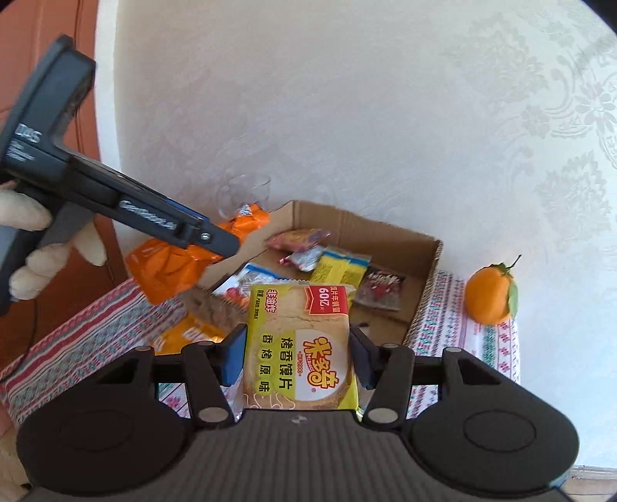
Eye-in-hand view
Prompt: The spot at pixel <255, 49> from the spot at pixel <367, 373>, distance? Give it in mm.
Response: The vector from the spot at pixel <255, 49> to the spot at pixel <367, 373> has a length of 545 mm.

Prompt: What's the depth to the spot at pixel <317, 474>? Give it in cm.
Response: The z-distance from the camera to the spot at pixel <317, 474> is 4.0 cm.

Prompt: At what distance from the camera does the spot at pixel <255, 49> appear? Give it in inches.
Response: The spot at pixel <255, 49> appears at a camera distance of 16.2 in.

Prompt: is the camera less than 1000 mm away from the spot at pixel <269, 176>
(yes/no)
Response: yes

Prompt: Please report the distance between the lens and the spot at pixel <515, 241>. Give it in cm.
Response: In camera coordinates, the spot at pixel <515, 241> has a depth of 35.2 cm.

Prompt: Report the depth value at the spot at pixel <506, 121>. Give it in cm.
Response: From where the picture was taken, the spot at pixel <506, 121> is about 28.3 cm away.

